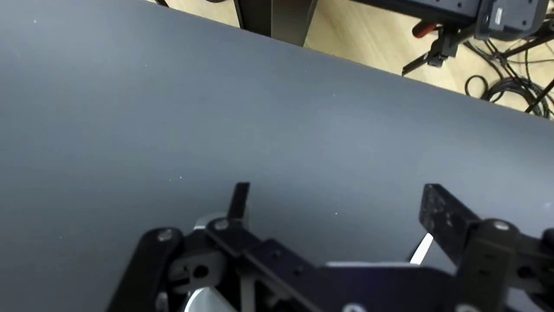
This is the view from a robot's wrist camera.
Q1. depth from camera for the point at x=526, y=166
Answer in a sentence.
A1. The point at x=526, y=166 is at a depth of 45.7cm.

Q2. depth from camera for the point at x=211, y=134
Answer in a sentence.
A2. The point at x=211, y=134 is at a depth of 44.7cm.

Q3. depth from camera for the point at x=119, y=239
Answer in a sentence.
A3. The point at x=119, y=239 is at a depth of 44.7cm.

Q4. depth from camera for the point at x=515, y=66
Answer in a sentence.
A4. The point at x=515, y=66 is at a depth of 123.5cm.

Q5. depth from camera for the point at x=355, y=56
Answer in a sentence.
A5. The point at x=355, y=56 is at a depth of 127.5cm.

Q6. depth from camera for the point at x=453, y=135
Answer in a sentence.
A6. The point at x=453, y=135 is at a depth of 45.4cm.

